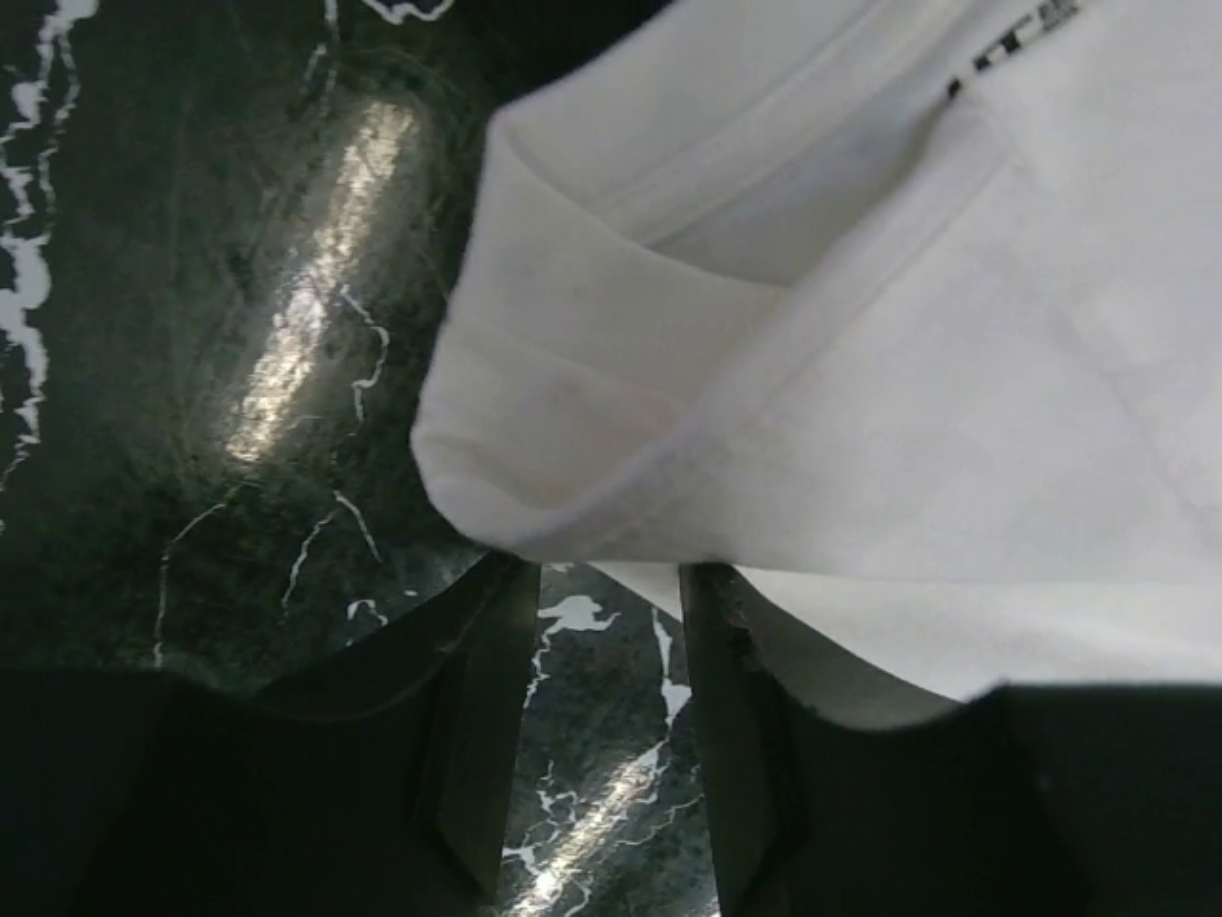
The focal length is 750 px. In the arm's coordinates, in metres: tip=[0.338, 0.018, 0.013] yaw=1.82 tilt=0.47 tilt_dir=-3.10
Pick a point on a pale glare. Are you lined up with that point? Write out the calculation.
Pale glare: at (316, 308)
Going straight down, the gripper lands at: (604, 562)
Error right in the image ≈ -0.050 m
Error up in the image ≈ 0.051 m
Image right, in the arm's axes = (cos(yaw), sin(yaw)) = (cos(1.82), sin(1.82)) = (-0.247, 0.969)
Image up, in the arm's axes = (-sin(yaw), cos(yaw)) = (-0.969, -0.247)
Move = error right * image right + error up * image up = -0.050 * (-0.247, 0.969) + 0.051 * (-0.969, -0.247) = (-0.037, -0.061) m
New position = tip + move = (0.338, 0.018) + (-0.037, -0.061) = (0.301, -0.043) m
Length of the move = sqrt((-0.037)^2 + (-0.061)^2) = 0.071 m
Lined up (within 0.02 m)? 0.071 >= 0.02, so no
